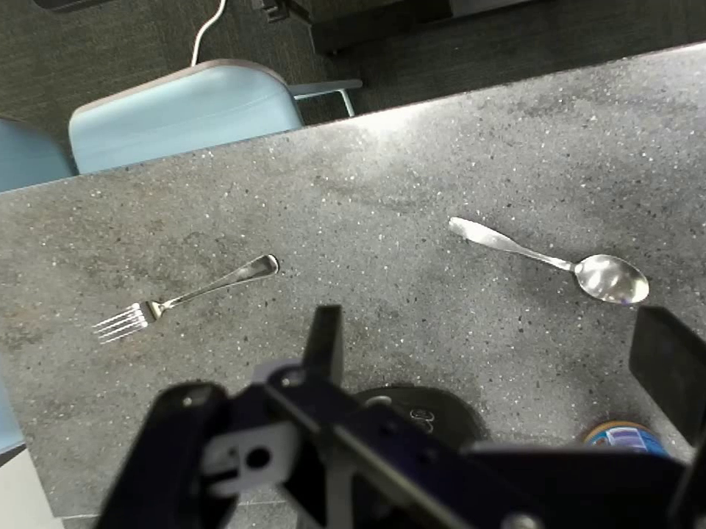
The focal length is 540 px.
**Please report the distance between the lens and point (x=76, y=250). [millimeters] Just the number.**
552

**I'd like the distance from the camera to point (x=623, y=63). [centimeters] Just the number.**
40.9

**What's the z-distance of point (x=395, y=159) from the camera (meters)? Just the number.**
0.465

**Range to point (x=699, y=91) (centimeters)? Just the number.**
40.4

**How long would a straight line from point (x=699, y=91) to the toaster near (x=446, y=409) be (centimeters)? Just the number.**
33.4

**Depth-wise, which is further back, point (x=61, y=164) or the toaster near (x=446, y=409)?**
point (x=61, y=164)

